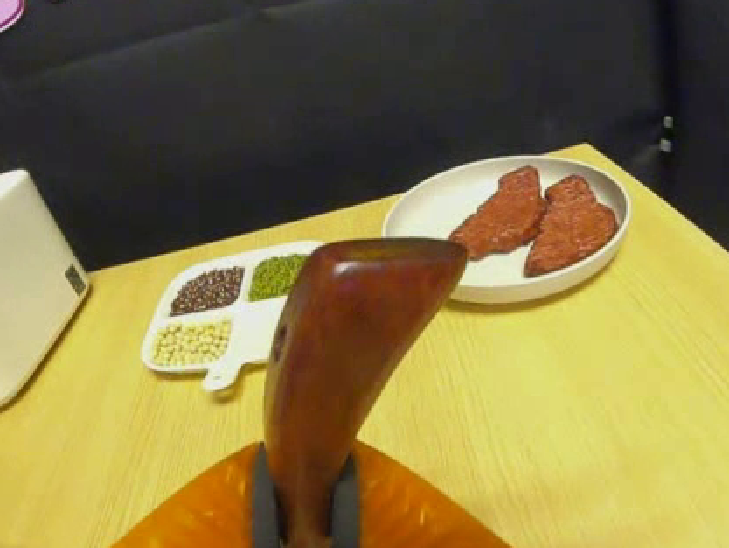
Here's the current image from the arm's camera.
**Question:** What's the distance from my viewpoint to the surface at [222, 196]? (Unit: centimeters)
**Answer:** 66.6 cm.

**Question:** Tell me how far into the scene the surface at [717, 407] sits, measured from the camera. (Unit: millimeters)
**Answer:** 248 mm.

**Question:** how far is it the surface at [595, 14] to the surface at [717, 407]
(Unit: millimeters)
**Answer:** 606 mm.

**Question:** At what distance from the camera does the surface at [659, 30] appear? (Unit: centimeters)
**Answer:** 65.4 cm.

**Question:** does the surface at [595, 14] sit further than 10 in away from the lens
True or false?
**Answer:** True.

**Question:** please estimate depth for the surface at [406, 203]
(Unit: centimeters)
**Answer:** 49.1 cm.

